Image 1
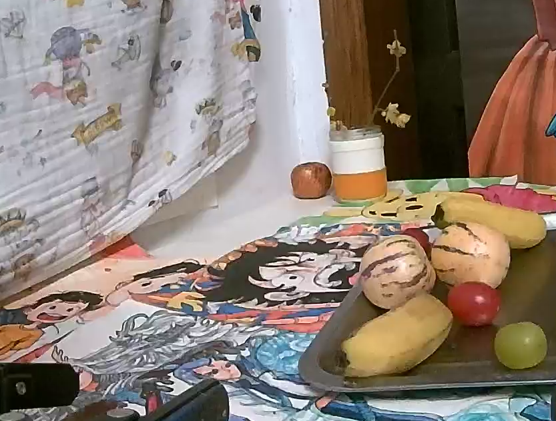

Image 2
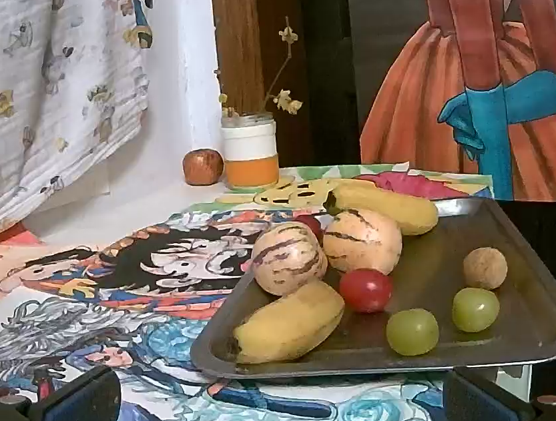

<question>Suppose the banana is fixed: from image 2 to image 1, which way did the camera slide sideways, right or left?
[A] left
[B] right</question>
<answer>A</answer>
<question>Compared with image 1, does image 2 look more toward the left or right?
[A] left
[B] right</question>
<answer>B</answer>
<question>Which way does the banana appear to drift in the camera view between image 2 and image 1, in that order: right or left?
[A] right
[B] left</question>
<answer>A</answer>
